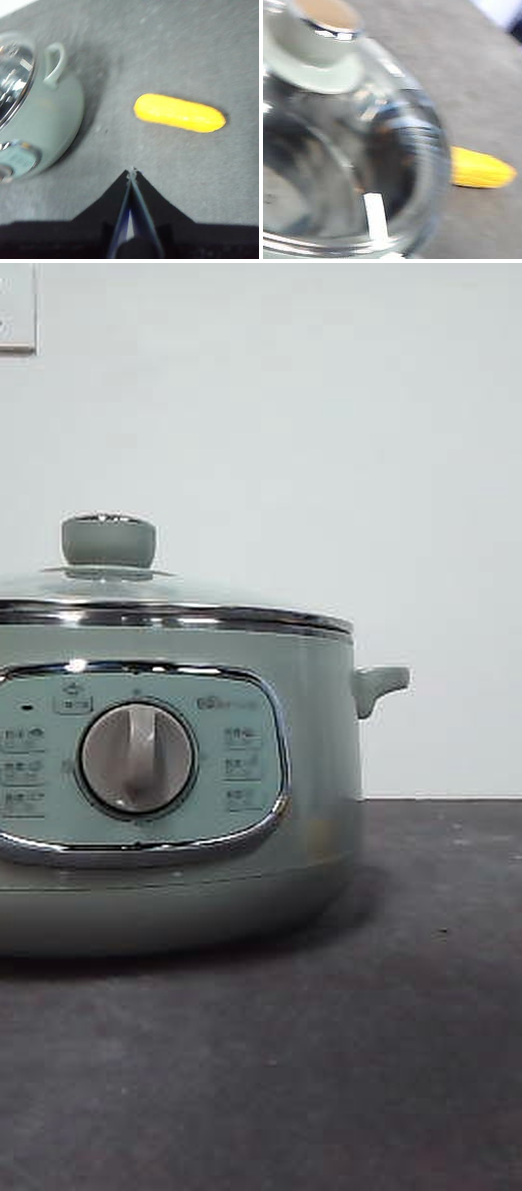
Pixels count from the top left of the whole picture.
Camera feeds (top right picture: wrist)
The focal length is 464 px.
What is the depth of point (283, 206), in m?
0.386
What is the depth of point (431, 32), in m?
0.823
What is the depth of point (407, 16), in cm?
82.1
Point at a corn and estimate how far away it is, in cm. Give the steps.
Position in the image: (479, 168)
Edges: (481, 187), (484, 154)
Size in the image = sqrt((484 - 481)^2 + (187 - 154)^2) = 33 px
True size: about 4.0 cm
Depth = focal length * true size / size in the image = 464 * 4.0 / 33 = 56.2 cm
